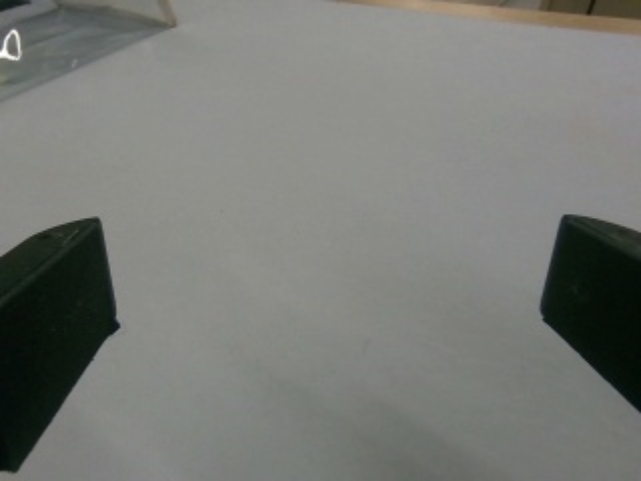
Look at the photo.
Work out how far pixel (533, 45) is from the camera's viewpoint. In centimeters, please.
33.4

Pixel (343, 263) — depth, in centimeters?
18.5

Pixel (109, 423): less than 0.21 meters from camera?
Yes

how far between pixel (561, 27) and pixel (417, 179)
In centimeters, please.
23.9

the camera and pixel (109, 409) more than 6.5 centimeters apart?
Yes

